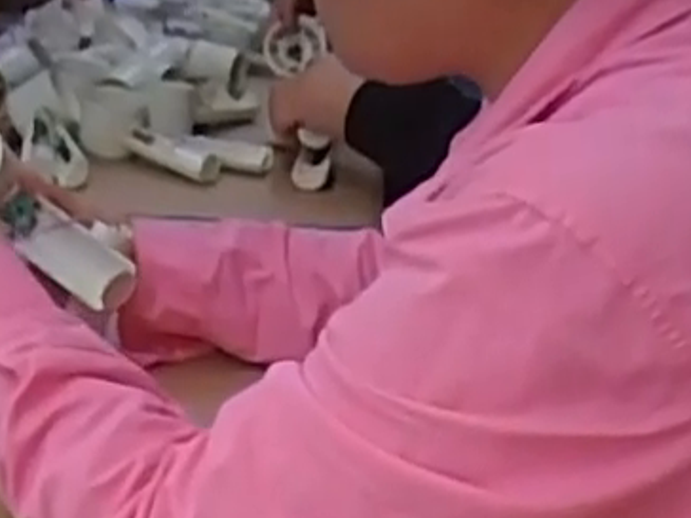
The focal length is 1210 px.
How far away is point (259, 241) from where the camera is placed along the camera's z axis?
0.75 meters

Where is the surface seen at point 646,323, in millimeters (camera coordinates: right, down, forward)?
(93, 20, 374)

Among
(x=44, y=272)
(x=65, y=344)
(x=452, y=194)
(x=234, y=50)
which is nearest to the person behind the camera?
(x=452, y=194)

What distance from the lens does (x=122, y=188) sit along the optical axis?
1.03 metres

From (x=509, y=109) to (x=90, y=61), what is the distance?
0.88 meters

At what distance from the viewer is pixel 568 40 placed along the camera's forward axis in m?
0.45

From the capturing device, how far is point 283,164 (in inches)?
42.46

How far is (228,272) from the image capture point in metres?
0.75

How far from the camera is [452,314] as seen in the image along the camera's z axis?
15.22 inches

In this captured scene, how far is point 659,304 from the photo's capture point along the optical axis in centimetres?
37.3

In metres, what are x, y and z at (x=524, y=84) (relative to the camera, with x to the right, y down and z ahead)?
(0.067, -0.065, 0.455)

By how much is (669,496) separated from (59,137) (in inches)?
30.43

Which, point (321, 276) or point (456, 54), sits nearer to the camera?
point (456, 54)

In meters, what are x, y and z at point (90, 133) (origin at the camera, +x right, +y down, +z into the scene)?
(-0.224, -0.110, 1.070)

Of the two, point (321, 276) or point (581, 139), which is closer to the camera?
point (581, 139)

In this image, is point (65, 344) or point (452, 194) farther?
point (65, 344)

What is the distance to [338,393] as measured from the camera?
0.41 metres

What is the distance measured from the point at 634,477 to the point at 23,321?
0.30 meters

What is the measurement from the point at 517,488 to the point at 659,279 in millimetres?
80

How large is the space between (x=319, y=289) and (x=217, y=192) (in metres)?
0.32

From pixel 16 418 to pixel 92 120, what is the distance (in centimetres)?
60.4

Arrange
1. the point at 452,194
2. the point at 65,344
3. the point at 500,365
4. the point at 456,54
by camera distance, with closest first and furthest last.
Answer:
the point at 500,365, the point at 452,194, the point at 456,54, the point at 65,344

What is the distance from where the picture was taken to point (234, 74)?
4.391 feet
